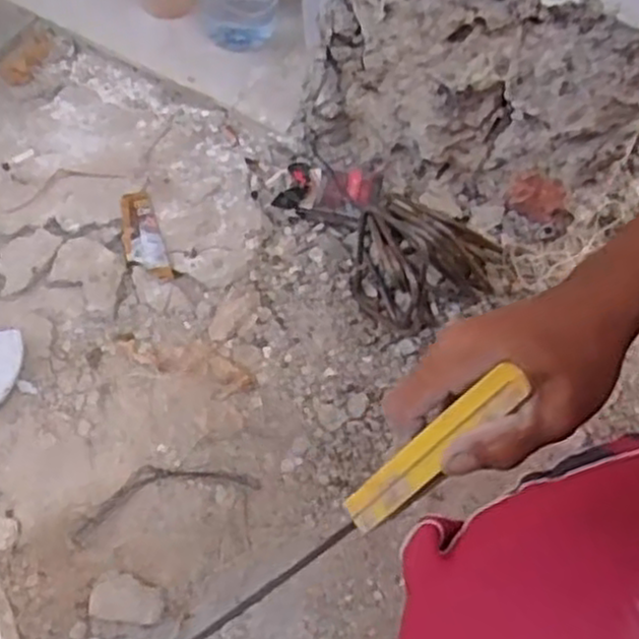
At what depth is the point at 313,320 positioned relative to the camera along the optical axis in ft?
2.337

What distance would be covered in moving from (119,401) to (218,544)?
0.148 m

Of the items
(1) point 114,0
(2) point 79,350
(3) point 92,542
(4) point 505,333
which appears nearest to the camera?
(4) point 505,333

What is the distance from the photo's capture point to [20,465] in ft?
2.140

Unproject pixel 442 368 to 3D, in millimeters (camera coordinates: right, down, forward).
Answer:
(63, 25, 415)

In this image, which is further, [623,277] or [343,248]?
[343,248]

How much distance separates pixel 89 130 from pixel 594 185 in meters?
0.499

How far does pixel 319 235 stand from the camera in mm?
753

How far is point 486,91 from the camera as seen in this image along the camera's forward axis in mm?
678

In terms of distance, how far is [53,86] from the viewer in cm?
82.3

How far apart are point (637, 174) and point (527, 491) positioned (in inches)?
23.33

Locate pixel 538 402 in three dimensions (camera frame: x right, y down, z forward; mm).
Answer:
(109, 41, 404)

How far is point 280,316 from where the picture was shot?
710mm

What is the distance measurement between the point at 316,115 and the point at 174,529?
409 mm

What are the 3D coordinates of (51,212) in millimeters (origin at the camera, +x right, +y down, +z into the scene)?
(-263, -105, 751)

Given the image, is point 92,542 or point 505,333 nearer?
point 505,333

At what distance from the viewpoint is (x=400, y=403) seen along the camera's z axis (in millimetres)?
425

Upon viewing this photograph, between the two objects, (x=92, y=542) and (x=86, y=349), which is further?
(x=86, y=349)

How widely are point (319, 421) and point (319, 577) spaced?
12.4cm

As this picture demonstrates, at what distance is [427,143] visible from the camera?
28.68 inches

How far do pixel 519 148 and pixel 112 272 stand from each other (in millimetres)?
387

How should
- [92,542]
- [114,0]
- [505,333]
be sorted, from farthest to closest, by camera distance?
[114,0]
[92,542]
[505,333]

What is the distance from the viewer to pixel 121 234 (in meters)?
0.751
